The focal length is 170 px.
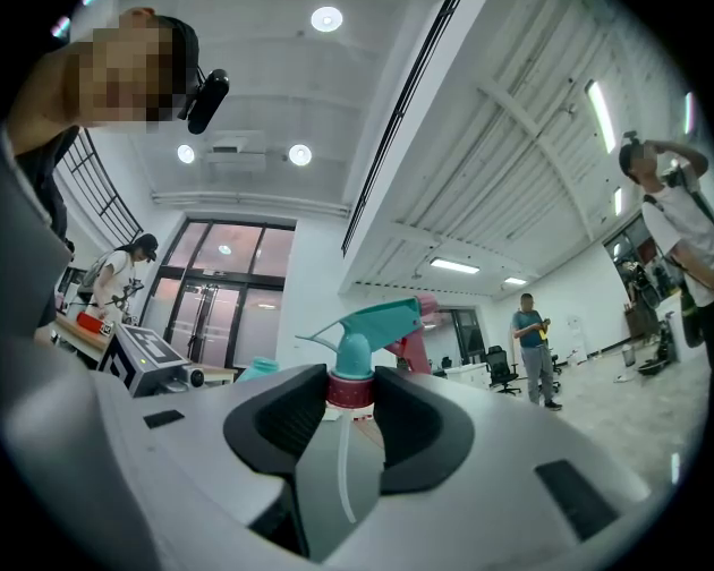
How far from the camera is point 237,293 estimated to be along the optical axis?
3.026 metres

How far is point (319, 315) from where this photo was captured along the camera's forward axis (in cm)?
313.6

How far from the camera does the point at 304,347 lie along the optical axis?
282.8 cm

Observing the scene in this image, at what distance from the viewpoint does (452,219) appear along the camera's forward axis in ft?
7.348

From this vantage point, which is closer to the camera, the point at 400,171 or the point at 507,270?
the point at 400,171

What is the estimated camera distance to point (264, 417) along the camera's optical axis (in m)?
0.052

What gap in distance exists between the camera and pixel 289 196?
3.765m

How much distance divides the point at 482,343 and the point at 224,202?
7.758 m

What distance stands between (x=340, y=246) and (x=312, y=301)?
4.929 feet

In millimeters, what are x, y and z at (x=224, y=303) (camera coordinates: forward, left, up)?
(2879, 2609, -359)

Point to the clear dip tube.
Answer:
[342, 463]

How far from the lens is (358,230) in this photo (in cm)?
260.4

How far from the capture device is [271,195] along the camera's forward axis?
3595mm

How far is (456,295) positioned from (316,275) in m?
3.774

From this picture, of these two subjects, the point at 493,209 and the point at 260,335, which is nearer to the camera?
the point at 493,209

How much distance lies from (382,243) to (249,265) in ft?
9.249

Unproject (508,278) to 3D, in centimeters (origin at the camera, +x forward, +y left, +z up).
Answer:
(349.1, -380.7, 16.8)
